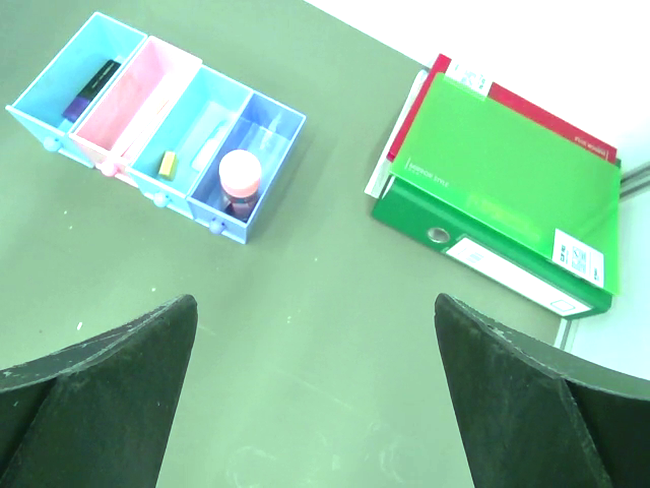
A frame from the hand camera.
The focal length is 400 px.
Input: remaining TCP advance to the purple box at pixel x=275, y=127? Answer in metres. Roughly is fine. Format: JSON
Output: {"answer_m": 0.40}
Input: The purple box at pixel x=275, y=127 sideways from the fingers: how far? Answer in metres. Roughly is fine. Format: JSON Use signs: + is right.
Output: {"right_m": -0.06}
